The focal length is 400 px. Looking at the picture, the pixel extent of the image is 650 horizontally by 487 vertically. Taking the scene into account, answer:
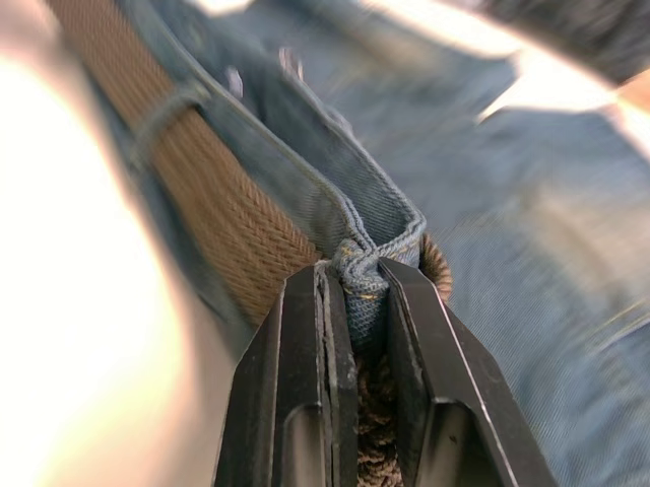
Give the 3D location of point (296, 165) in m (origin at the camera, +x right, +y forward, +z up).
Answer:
(-0.010, 0.130, 0.024)

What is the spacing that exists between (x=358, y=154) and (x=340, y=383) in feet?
0.311

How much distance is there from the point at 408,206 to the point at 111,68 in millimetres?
178

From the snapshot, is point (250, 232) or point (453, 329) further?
point (250, 232)

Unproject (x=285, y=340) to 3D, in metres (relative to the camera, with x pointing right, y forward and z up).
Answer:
(-0.006, 0.065, -0.017)

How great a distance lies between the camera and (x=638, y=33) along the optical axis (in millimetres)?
468

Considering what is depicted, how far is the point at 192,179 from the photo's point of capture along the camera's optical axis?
15.2 centimetres

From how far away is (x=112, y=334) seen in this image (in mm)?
153

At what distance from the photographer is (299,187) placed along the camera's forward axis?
0.415 ft

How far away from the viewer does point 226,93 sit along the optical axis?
0.163 metres

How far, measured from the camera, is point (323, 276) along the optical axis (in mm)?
81

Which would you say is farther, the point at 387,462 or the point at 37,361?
the point at 37,361

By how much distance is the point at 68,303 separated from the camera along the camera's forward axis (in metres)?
0.158

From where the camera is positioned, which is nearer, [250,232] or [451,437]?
[451,437]

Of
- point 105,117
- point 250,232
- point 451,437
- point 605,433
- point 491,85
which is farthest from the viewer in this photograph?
point 491,85

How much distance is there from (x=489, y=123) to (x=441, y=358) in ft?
0.970

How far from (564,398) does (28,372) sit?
0.211 meters

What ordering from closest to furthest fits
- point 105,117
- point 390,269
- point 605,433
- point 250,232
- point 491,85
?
1. point 390,269
2. point 250,232
3. point 605,433
4. point 105,117
5. point 491,85

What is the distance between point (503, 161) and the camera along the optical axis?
282 mm

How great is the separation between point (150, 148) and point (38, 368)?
0.312 feet

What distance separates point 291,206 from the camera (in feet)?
0.414

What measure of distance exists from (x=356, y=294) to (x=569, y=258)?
206mm

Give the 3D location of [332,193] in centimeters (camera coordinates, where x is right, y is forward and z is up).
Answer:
(0.2, 11.6, 1.3)
